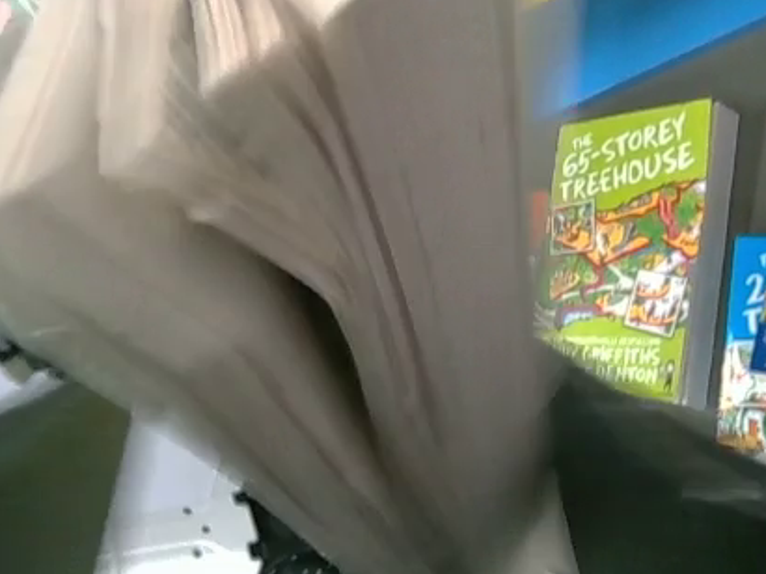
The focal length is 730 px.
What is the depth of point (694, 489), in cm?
9.1
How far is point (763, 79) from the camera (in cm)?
47.9
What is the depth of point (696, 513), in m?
0.091
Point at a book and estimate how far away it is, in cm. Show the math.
Position in the image: (642, 181)
Edges: (551, 236), (721, 254)
Apparent span = √((721 − 551)² + (254 − 236)²) = 171 px
True span ≈ 12.6 cm
Depth = focal length × true span / apparent span = 730 × 12.6 / 171 = 53.8 cm
